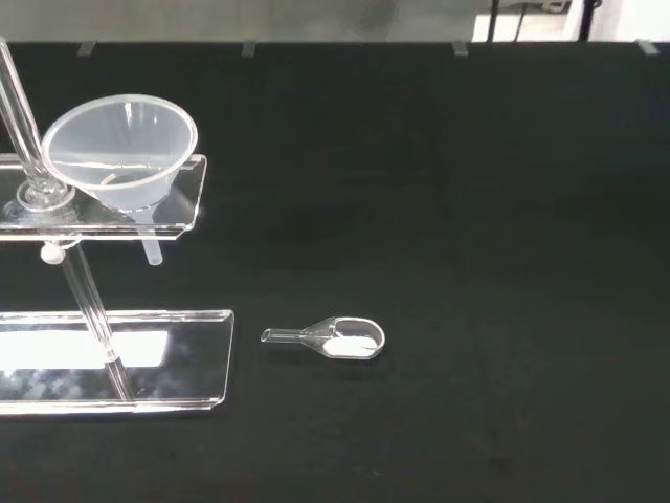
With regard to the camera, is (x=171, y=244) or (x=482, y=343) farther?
(x=171, y=244)

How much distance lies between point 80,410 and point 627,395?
0.438 m

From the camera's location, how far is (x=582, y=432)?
1.647ft

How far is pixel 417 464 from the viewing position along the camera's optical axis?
478mm

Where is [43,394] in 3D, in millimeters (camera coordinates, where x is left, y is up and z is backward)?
(234, -113, -513)

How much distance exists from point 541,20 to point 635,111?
167.0 cm

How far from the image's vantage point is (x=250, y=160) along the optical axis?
73.9cm

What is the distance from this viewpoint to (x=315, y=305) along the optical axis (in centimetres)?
58.6

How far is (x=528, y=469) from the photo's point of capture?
0.478 m

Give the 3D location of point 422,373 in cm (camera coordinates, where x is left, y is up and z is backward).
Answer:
(-7.1, -10.2, -53.6)

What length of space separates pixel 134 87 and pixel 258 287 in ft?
1.311

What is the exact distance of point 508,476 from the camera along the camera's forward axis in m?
0.474

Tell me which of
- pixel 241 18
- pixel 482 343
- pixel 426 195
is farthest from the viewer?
pixel 241 18

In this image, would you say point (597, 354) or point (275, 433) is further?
point (597, 354)

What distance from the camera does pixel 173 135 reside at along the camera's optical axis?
0.411m

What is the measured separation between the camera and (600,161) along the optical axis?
2.472 ft

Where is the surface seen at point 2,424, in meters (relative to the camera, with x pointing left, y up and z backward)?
(0.257, -0.132, -0.494)

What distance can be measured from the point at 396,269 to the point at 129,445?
0.932 feet

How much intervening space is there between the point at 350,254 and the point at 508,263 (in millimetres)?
156

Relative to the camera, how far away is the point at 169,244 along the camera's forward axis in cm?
63.8

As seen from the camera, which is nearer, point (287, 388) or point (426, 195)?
point (287, 388)

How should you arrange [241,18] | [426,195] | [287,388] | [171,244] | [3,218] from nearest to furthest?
[3,218], [287,388], [171,244], [426,195], [241,18]

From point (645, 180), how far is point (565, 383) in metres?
0.315
